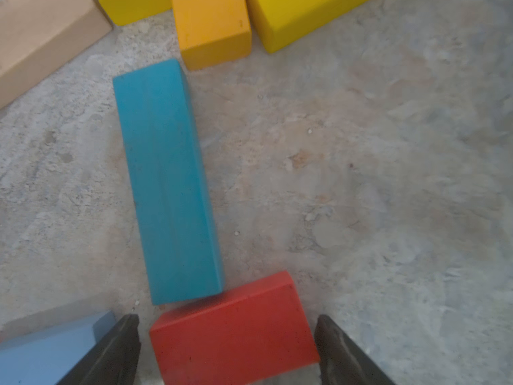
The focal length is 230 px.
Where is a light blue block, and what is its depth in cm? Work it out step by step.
Position in the image: (183, 263)
Edges: (132, 188), (204, 175)
Apparent span = sqrt((204 - 132)^2 + (188 - 175)^2) = 73 px
True span: about 3.0 cm
Distance = focal length * true span / apparent span = 230 * 3.0 / 73 = 9.5 cm
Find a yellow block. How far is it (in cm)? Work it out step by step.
Position in the image: (210, 12)
Edges: (176, 25), (247, 13)
Apparent span = sqrt((247 - 176)^2 + (25 - 13)^2) = 72 px
True span: about 2.8 cm
Distance = focal length * true span / apparent span = 230 * 2.8 / 72 = 8.9 cm
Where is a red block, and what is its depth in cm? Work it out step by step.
Position in the image: (237, 337)
Edges: (159, 365), (305, 315)
Apparent span = sqrt((305 - 159)^2 + (365 - 315)^2) = 154 px
True span: about 5.8 cm
Distance = focal length * true span / apparent span = 230 * 5.8 / 154 = 8.7 cm
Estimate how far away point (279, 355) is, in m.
0.082
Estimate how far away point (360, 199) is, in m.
0.097
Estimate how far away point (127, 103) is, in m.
0.093
